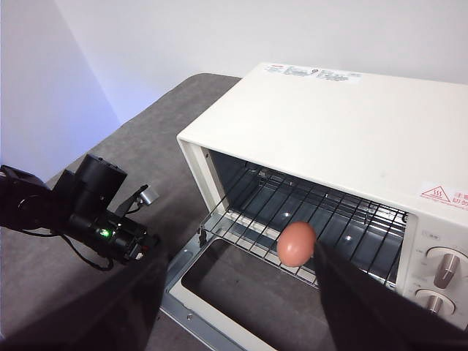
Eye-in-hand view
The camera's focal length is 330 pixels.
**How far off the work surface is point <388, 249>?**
20 mm.

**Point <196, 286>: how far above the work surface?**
0 mm.

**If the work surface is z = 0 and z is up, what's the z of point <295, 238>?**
122 mm.

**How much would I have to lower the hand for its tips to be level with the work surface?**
333 mm.

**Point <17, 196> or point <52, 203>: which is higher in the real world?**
Point <17, 196>.

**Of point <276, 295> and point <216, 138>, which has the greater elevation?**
Point <216, 138>.

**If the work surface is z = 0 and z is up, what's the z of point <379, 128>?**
205 mm.

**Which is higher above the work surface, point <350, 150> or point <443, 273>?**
Point <350, 150>.

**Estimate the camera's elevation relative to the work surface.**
436 mm.

